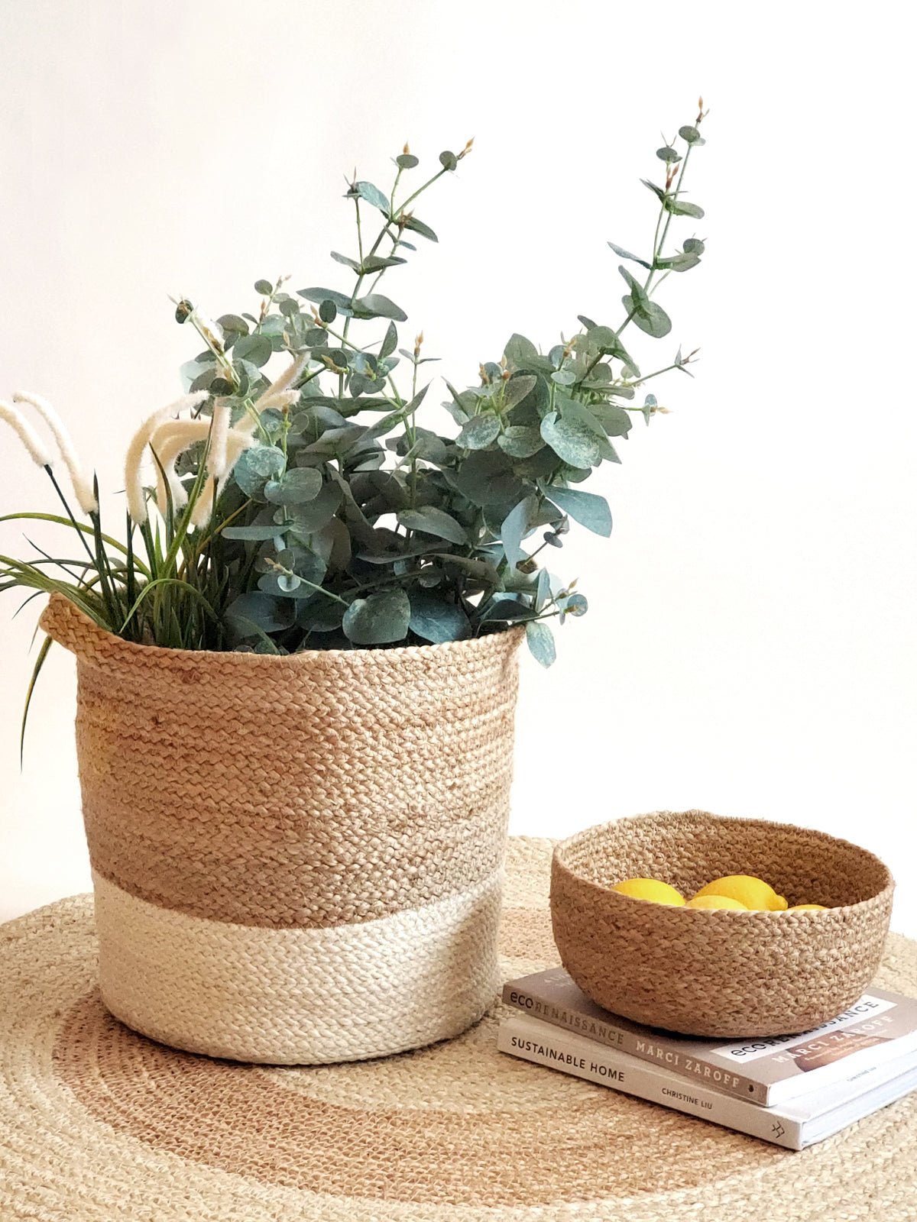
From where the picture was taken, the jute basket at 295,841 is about 1.42 metres away.
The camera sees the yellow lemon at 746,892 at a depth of 1.49 metres.
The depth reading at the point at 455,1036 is 1.52 metres.
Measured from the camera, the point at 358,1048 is 1.47 metres away.
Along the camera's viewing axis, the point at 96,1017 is 1.55 metres out.
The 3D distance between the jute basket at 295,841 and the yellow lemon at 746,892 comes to 0.30 metres.
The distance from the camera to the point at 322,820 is 1.42 metres.
